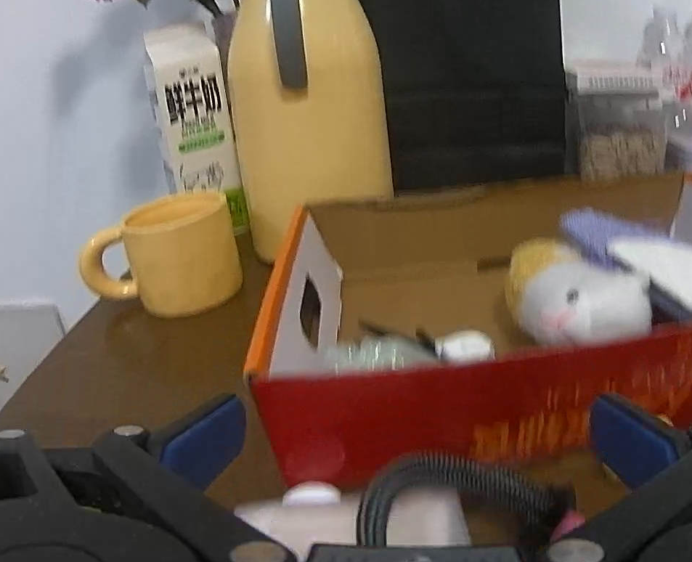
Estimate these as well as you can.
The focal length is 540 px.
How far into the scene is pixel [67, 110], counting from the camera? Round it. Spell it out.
Twenty-eight inches
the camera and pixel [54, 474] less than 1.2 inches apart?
No
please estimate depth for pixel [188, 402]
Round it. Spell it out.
Thirteen inches
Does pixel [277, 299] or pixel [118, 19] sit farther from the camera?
Pixel [118, 19]
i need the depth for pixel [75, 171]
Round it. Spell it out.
Thirty inches
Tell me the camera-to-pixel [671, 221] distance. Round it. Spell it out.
Sixteen inches
